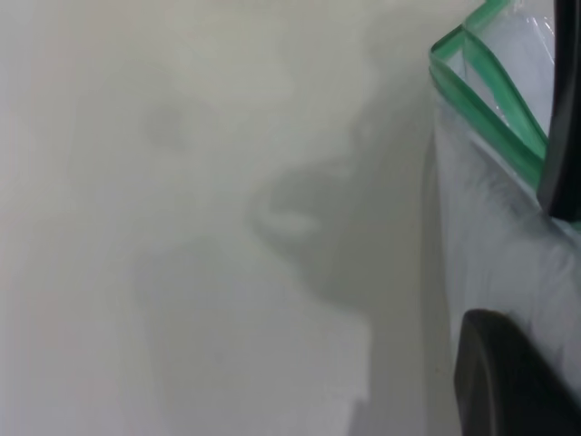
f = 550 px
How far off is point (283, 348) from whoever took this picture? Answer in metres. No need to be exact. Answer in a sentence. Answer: From the viewpoint of this photo, point (283, 348) is 0.28 metres away.
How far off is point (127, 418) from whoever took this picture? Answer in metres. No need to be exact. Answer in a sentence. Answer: From the viewpoint of this photo, point (127, 418) is 0.27 metres away.
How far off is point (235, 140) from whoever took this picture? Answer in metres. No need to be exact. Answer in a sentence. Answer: From the viewpoint of this photo, point (235, 140) is 0.33 metres away.
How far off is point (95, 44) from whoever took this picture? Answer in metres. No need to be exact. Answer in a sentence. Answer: From the viewpoint of this photo, point (95, 44) is 0.37 metres away.
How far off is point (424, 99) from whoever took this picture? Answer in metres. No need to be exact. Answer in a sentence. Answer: From the viewpoint of this photo, point (424, 99) is 0.34 metres away.
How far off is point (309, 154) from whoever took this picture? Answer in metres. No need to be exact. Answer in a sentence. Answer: From the viewpoint of this photo, point (309, 154) is 0.33 metres away.
